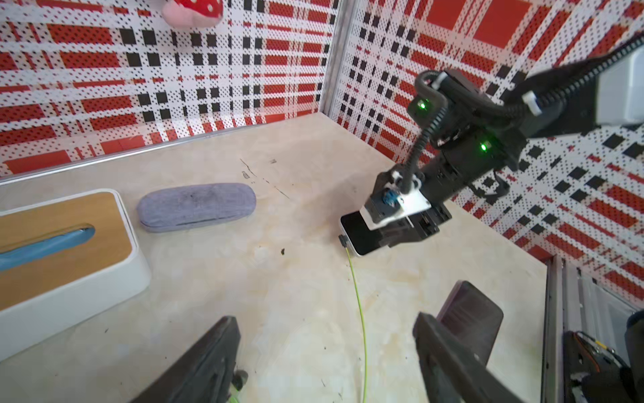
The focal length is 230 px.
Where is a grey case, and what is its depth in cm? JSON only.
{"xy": [184, 207], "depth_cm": 32.8}
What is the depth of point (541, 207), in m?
0.512
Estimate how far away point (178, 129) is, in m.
0.525
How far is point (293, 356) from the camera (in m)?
0.267
